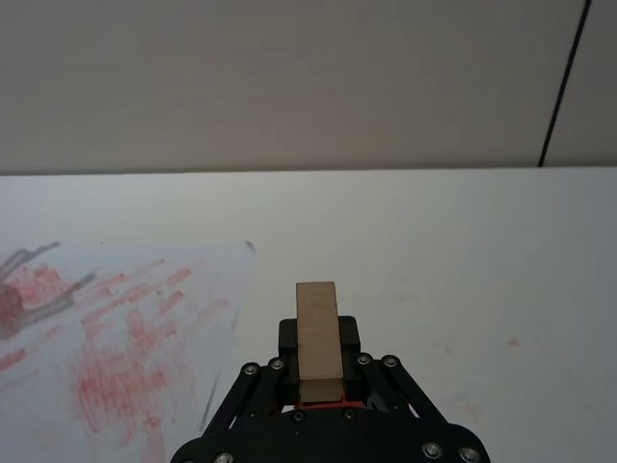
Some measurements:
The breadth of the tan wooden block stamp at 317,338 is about 0.6 inches.
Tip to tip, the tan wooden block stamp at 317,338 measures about 1.9 inches.
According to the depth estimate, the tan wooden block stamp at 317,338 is 5.9 inches from the camera.
